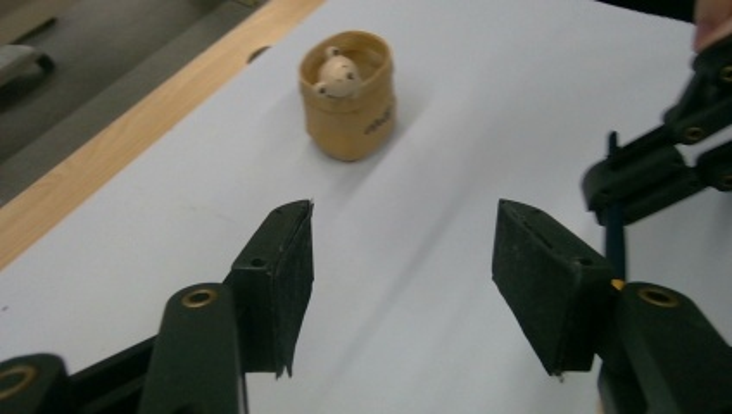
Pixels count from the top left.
Q: Judge whether the surface at column 111, row 156 lies more than 20 cm away from the camera.
A: yes
Q: The surface at column 637, row 171 and the surface at column 111, row 156: distance?
A: 46.8 cm
Q: The surface at column 482, row 376 farther than the surface at column 637, row 171 by?
A: 9.0 cm
Q: What's the distance from my viewpoint to the surface at column 11, row 183?
A: 122.7 cm
Q: What's the spatial distance between the surface at column 454, row 237 and the surface at column 660, row 19?
A: 33.0 cm
Q: Please give distance of the surface at column 316, row 30 from the surface at column 482, row 376.
A: 39.9 cm
